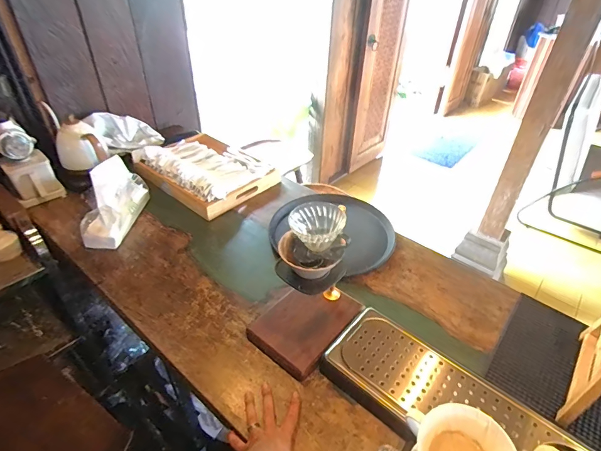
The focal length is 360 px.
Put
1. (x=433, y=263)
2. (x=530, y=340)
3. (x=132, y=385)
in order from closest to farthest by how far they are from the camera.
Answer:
(x=530, y=340)
(x=433, y=263)
(x=132, y=385)

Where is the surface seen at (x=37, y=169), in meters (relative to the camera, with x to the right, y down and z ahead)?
(-0.815, -0.173, 1.165)

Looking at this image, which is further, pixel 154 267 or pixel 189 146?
pixel 189 146

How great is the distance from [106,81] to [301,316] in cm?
120.9

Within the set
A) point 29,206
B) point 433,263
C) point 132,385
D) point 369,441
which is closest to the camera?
point 369,441

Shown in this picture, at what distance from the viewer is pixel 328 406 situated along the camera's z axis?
2.160 feet

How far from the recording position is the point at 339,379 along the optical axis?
0.687 meters

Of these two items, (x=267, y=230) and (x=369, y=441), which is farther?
(x=267, y=230)

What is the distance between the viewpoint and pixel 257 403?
0.660 metres

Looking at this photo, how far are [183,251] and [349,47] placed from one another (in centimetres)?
200.1

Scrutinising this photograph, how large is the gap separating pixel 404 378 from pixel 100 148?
3.795 feet

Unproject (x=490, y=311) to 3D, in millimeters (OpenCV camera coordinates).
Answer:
(443, 200, 821)

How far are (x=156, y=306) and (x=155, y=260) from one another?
0.552 feet

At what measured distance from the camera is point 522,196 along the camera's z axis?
7.971 ft

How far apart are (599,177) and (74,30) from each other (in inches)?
109.68

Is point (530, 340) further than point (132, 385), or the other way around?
point (132, 385)

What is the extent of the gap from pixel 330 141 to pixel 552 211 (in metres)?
1.619

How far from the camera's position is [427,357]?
2.250ft

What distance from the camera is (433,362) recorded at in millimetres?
678

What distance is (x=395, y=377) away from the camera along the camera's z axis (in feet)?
2.150

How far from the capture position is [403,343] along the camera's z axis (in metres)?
0.708

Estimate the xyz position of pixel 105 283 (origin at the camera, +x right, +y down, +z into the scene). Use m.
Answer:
(-0.483, 0.144, 0.919)

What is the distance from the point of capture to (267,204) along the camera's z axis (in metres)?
1.171
